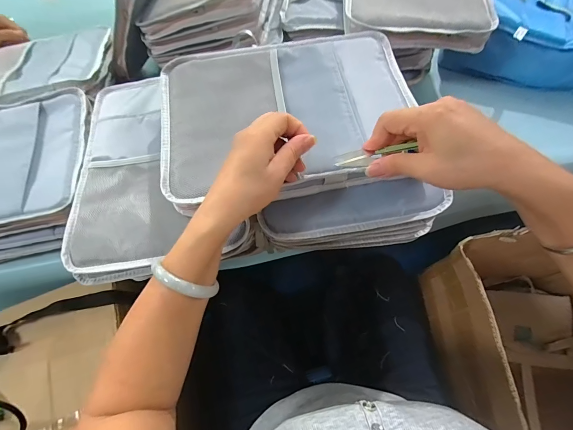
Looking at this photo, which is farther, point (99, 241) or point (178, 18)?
point (178, 18)

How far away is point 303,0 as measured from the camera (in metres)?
0.521

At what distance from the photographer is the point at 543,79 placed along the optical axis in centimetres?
53.2

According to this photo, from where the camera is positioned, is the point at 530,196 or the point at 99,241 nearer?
the point at 530,196

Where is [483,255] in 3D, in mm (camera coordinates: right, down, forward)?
(503, 102, 752)

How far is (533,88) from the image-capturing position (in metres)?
0.545

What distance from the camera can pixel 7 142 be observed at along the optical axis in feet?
1.470

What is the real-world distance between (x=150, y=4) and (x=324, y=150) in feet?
1.300

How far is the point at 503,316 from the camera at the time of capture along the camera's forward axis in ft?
2.357

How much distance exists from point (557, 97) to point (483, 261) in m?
0.399

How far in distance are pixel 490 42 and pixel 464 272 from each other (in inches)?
16.42

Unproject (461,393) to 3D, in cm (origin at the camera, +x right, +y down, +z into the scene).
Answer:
(28.6, 29.2, 48.3)

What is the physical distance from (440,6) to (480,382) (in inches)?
22.43

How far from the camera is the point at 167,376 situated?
0.882 ft

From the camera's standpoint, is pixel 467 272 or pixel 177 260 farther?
pixel 467 272

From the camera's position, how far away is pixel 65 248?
13.70 inches

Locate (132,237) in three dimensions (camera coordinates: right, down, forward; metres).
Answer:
(-0.187, 0.027, 0.358)

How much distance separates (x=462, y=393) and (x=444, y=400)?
3.1cm

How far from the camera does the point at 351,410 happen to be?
0.846 feet

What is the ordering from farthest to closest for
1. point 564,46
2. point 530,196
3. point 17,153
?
point 564,46, point 17,153, point 530,196

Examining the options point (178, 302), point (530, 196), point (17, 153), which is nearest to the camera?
point (530, 196)

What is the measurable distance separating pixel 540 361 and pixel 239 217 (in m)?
0.789

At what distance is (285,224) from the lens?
34.4 centimetres
